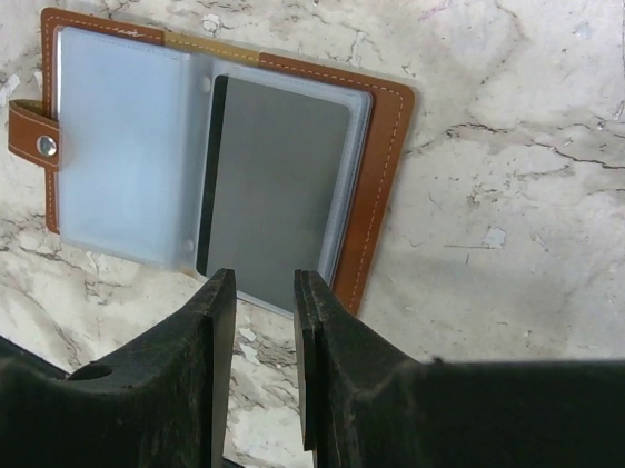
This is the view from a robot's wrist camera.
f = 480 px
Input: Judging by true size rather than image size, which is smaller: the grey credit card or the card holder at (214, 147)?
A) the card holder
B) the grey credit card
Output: B)
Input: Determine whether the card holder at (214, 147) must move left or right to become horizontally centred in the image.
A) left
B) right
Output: B)
